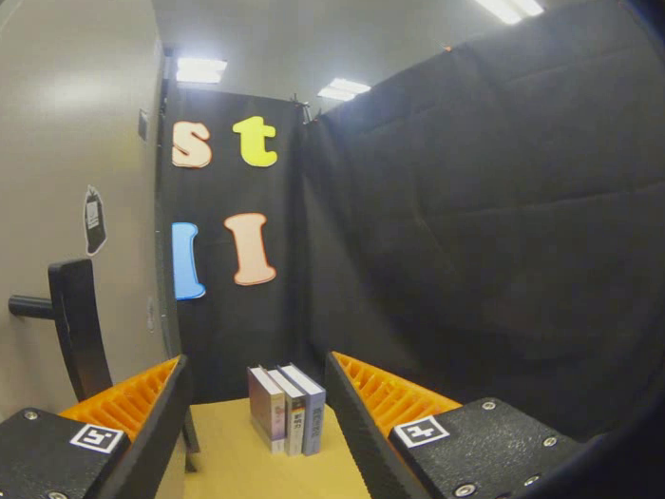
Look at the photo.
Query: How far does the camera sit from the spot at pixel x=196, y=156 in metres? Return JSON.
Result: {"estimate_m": 1.063}
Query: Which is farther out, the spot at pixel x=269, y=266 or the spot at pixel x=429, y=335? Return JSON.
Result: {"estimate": "spot at pixel x=269, y=266"}
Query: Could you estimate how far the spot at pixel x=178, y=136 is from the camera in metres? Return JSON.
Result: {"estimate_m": 1.026}
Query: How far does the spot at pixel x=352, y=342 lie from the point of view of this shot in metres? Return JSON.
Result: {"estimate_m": 1.122}
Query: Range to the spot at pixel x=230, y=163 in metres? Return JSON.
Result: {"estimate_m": 1.135}
